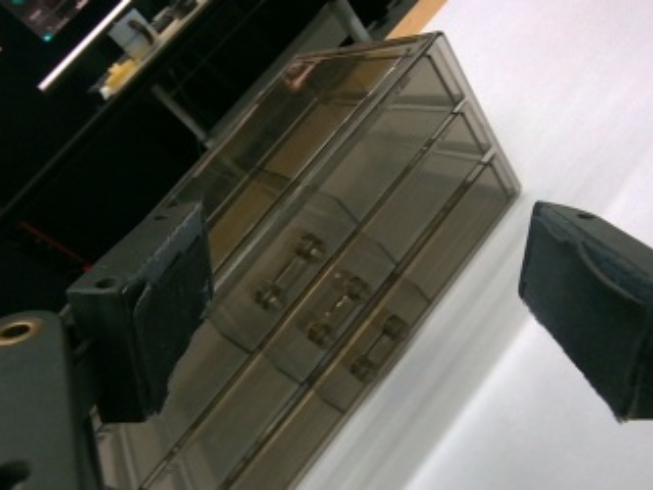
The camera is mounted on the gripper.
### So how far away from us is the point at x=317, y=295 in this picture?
It's 19.2 centimetres away.

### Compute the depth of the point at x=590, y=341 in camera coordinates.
Looks like 8.4 centimetres.

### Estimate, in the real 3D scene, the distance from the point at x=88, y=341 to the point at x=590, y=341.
Straight line: 9.0 centimetres.

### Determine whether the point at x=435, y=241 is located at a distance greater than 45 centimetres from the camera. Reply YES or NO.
NO

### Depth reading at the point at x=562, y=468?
It's 15.7 centimetres away.

